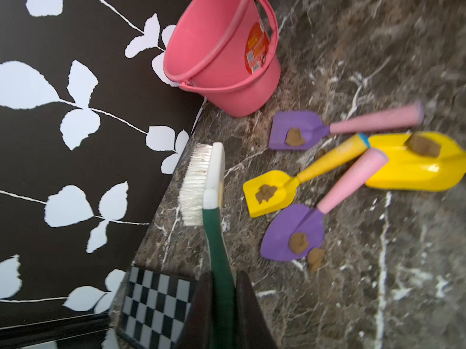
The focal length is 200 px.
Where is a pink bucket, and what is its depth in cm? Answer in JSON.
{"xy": [221, 61], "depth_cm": 31.4}
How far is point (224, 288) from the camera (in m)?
0.083
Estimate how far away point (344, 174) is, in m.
0.263
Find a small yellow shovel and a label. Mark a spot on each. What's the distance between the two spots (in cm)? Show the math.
Small yellow shovel: pixel (270, 190), depth ≈ 34.1 cm
Label: pixel (258, 39), depth ≈ 33.6 cm
Gap across the image ≈ 24.4 cm
Depth gap = 34.1 − 33.6 = 0.5 cm
Straight-line distance = √(gap across the image² + depth gap²) = √(24.4² + 0.5²) = 24.4 cm
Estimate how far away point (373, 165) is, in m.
0.240
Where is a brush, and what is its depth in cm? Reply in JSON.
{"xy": [194, 198], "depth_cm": 12.8}
